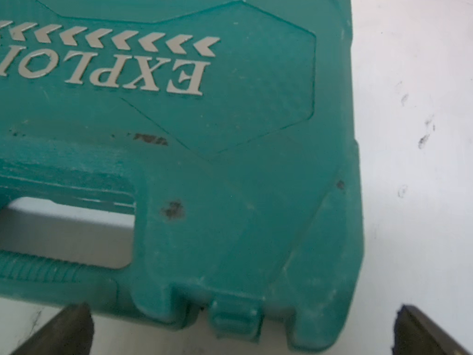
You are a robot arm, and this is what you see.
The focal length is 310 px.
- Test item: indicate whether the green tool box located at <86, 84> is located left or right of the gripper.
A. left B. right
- A
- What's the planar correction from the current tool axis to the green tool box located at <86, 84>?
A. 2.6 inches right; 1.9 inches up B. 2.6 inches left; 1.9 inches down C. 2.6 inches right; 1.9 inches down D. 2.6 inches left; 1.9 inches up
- D
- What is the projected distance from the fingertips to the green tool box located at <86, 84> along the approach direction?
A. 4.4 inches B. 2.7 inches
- B
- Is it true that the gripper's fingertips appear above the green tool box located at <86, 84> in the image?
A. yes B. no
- B
